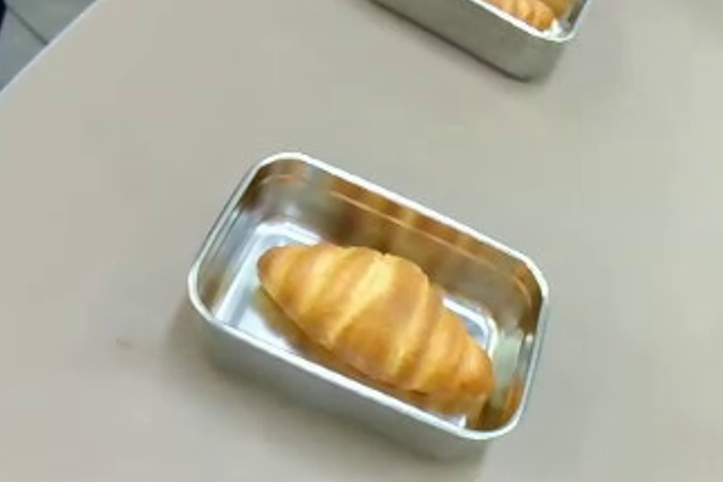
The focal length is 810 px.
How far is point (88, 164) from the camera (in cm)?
48.5
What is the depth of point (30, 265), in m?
0.439
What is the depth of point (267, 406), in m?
0.438
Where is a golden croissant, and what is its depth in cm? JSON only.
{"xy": [363, 306], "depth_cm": 43.8}
